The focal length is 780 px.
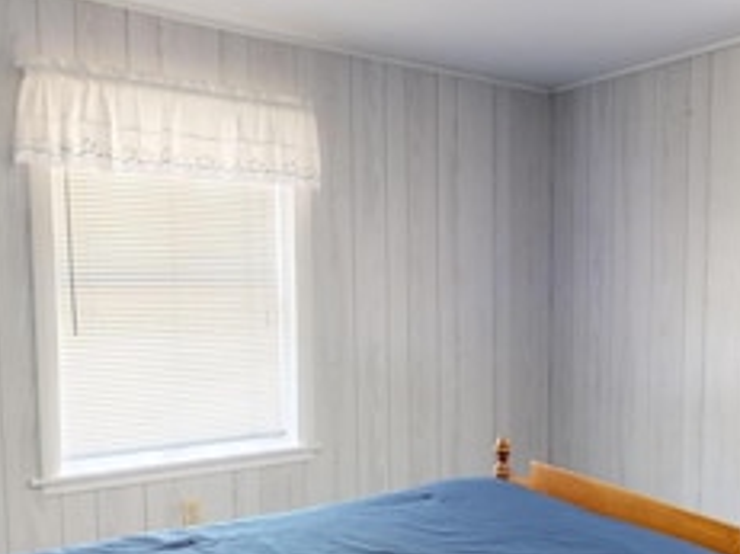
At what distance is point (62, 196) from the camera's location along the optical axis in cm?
297

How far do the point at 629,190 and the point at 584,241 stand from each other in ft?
1.19

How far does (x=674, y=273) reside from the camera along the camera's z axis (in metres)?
3.25

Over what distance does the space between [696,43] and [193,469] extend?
262cm

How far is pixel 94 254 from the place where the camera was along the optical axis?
301 centimetres

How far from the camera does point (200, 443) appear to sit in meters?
3.22

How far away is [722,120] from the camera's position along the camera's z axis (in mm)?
3058

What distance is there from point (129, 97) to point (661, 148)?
6.98 feet

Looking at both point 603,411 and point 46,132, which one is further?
point 603,411

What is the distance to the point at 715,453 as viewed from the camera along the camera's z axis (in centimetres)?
303

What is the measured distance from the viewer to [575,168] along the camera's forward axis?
3794mm

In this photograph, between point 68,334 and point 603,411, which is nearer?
point 68,334

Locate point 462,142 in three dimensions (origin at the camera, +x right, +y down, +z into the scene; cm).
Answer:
(47, -62, 371)

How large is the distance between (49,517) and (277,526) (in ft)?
3.87

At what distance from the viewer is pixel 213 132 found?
311 cm

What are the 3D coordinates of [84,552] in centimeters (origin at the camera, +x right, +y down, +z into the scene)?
(-66, 67, 195)

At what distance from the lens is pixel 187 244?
10.4ft

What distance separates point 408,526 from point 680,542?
695 mm

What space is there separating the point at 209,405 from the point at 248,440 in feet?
0.74

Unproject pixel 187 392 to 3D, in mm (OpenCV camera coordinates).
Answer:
(-677, 468, 3177)

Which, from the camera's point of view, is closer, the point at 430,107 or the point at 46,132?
the point at 46,132
